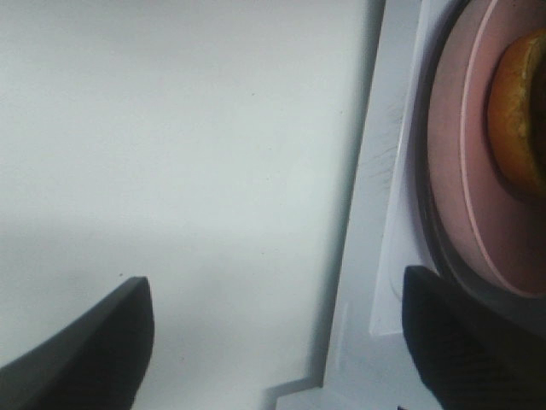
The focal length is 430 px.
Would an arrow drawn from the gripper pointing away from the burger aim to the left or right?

Left.

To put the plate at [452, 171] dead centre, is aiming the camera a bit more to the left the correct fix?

No.

